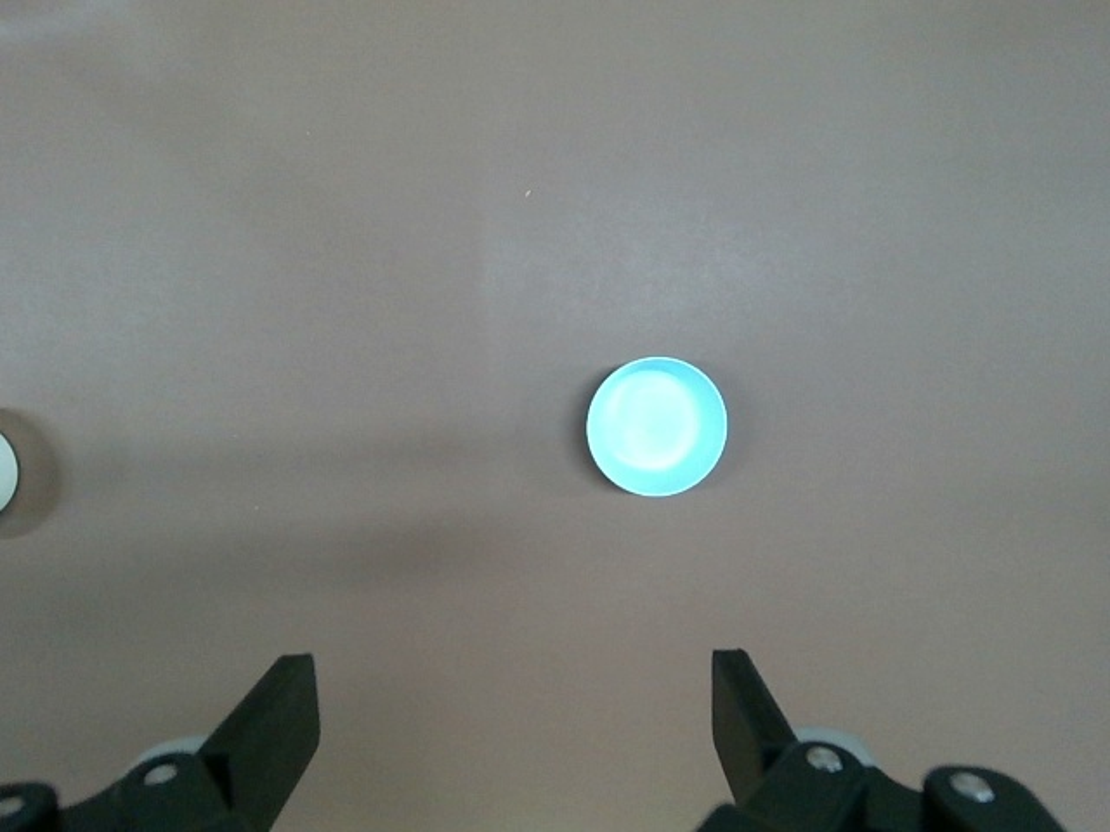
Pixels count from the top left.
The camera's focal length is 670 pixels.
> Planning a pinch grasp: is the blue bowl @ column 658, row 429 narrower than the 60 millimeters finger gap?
No.
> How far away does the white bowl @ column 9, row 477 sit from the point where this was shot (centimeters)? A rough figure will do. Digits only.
60
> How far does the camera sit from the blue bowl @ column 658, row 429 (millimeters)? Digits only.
608
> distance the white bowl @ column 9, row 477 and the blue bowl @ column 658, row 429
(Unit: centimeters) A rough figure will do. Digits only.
58
